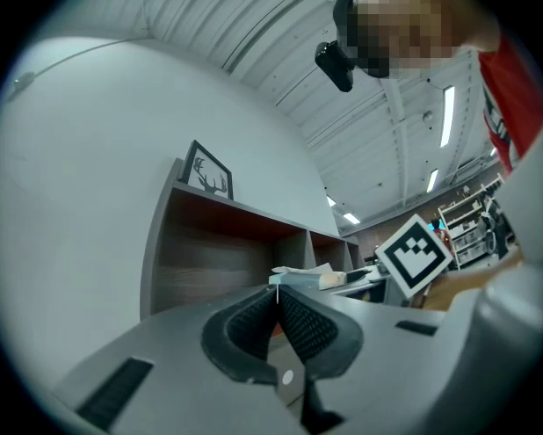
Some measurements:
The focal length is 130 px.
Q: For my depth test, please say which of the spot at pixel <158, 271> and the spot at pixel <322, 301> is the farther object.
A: the spot at pixel <158, 271>
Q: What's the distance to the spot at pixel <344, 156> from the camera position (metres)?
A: 1.955m
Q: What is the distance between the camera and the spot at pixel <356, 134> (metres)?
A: 1.567m
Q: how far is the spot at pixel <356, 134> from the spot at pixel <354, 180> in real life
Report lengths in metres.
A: 1.174m
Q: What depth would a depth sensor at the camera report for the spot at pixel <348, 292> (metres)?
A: 0.128m
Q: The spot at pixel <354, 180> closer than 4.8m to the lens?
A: yes
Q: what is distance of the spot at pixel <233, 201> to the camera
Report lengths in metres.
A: 0.215m
